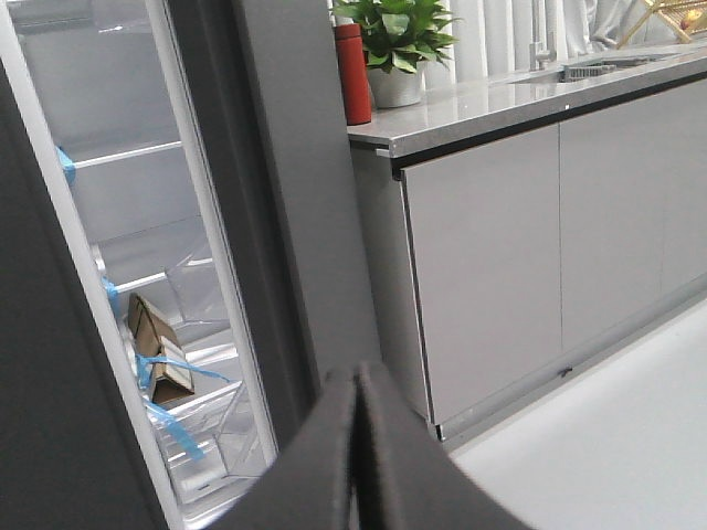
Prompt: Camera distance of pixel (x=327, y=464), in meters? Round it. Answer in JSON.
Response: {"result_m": 0.08}

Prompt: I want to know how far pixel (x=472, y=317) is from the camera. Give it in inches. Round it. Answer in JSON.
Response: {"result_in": 56}

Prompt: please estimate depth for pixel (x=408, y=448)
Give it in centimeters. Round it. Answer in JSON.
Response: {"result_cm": 8}

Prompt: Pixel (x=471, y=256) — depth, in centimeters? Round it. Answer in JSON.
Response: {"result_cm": 136}

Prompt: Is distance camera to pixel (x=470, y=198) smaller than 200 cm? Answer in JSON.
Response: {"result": true}

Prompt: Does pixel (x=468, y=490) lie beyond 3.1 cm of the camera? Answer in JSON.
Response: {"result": true}

